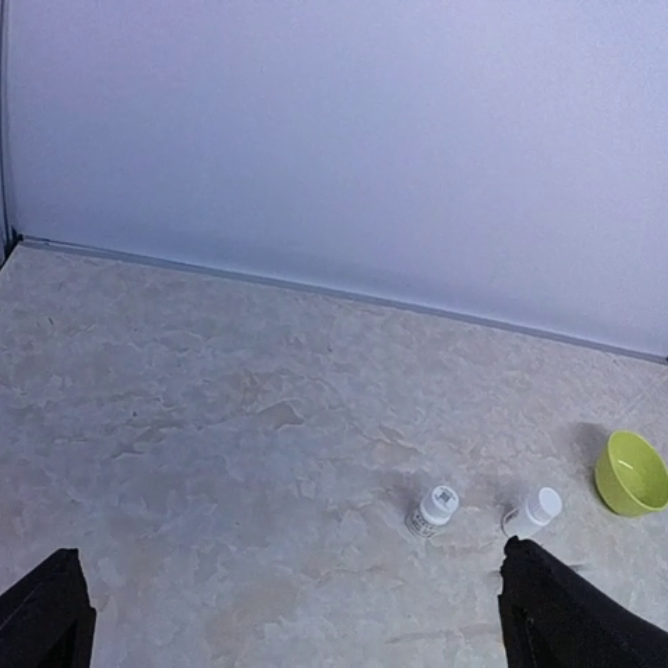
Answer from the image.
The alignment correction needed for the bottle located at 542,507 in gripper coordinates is 23 cm to the right and 22 cm down.
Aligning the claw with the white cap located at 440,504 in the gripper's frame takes 12 cm to the right and 20 cm down.
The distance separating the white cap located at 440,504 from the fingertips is 31 cm.
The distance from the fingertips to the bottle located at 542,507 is 38 cm.
